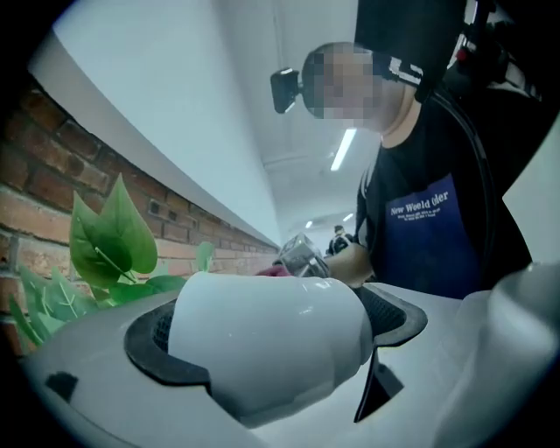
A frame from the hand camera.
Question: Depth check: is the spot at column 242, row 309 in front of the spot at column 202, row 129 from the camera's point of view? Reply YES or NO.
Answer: YES

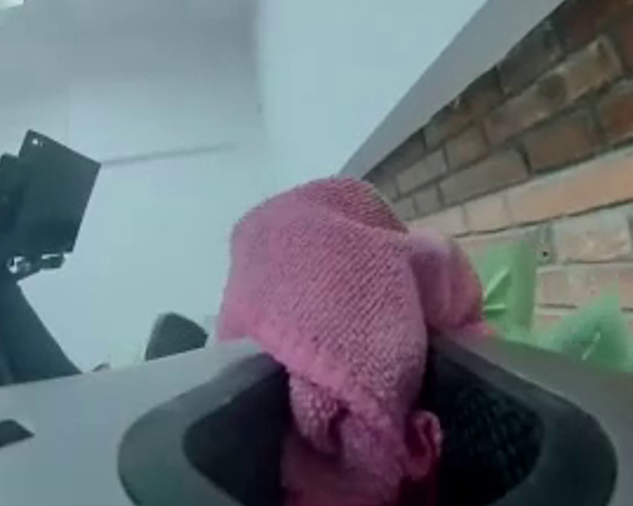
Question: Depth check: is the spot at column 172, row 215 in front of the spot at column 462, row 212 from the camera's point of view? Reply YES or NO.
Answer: NO

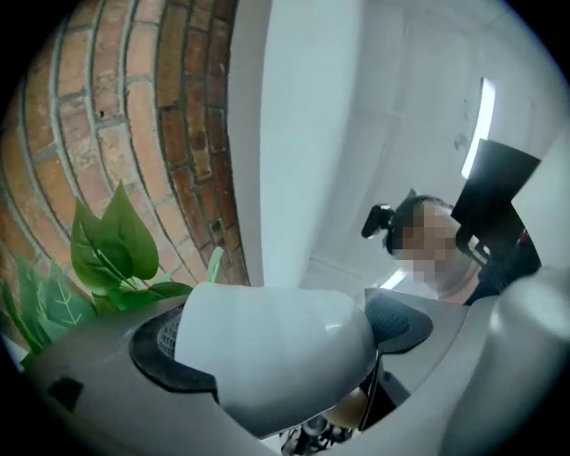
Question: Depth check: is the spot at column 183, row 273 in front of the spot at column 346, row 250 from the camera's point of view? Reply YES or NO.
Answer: YES

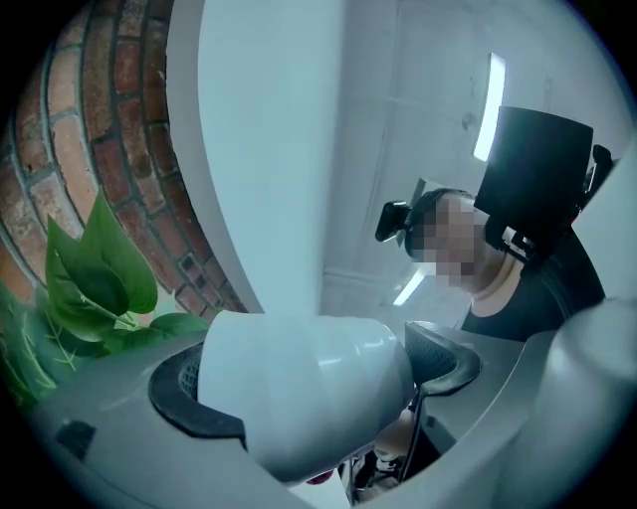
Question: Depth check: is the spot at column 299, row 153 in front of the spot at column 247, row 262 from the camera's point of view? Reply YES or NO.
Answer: NO

